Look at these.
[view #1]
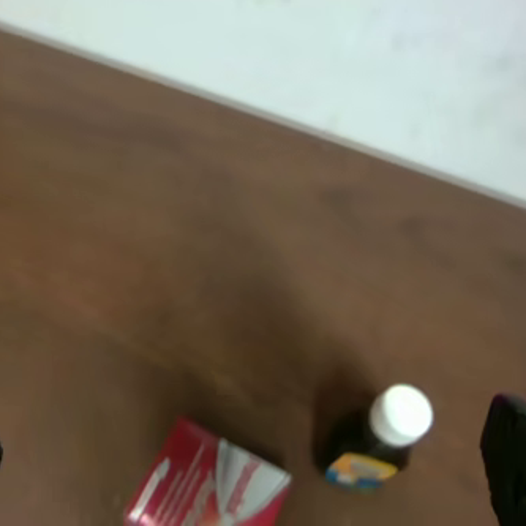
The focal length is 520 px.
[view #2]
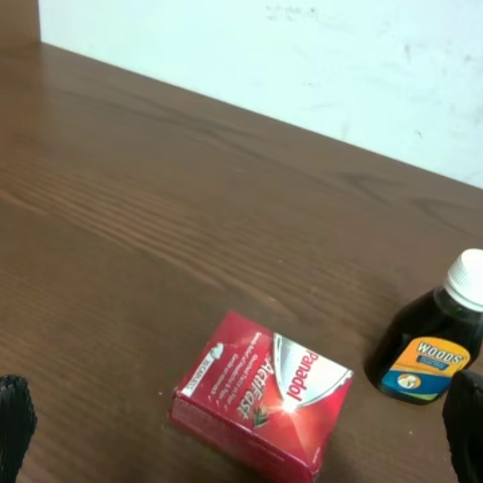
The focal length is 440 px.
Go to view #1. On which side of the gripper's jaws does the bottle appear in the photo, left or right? right
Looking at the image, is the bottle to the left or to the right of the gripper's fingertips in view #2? right
